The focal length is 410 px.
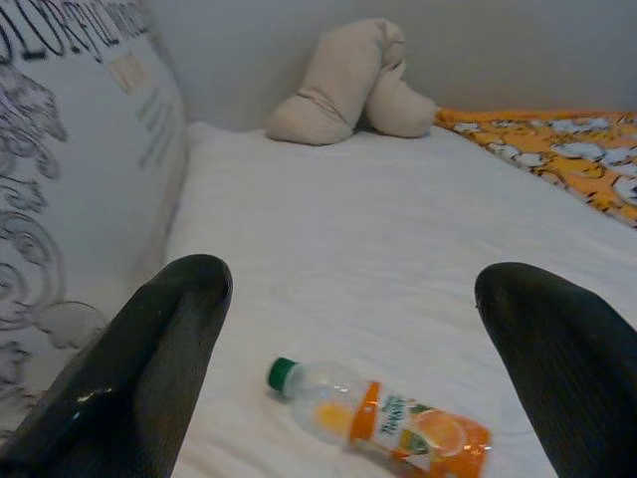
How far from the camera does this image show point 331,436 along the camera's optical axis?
1.130 feet

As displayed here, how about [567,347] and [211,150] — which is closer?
[567,347]

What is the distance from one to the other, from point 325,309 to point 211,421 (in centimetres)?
18.5

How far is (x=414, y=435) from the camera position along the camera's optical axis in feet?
0.99

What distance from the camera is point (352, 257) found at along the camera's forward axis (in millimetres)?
595

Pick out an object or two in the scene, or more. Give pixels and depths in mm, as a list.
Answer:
- bottle (382, 418): 314 mm

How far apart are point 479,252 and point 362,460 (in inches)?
15.21

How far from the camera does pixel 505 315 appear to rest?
0.09 metres

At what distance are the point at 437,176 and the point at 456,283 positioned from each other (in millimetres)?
393

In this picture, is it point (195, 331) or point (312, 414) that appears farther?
point (312, 414)

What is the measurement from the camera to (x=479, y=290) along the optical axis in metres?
0.10

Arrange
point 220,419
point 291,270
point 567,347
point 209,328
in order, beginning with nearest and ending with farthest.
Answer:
point 567,347
point 209,328
point 220,419
point 291,270

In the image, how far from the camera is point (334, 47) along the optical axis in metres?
1.05

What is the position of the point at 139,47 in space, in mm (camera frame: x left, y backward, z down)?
(313, -705, -333)

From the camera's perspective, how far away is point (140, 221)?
443 millimetres

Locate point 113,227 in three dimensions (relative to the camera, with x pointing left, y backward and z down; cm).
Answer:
(18.6, -36.7, -1.1)

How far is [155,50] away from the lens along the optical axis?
32.44 inches

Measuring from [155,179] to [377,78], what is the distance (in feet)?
2.41
